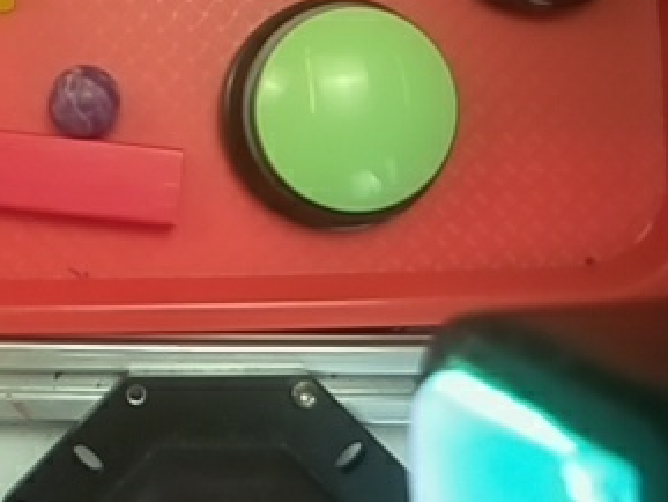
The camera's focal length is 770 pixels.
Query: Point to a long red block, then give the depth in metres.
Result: <61, 174>, 0.261 m
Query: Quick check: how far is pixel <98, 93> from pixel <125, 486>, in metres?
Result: about 0.133 m
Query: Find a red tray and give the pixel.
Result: <597, 223>
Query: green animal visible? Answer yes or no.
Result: no
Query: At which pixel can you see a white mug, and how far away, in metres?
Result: no white mug visible
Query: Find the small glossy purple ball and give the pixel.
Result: <84, 100>
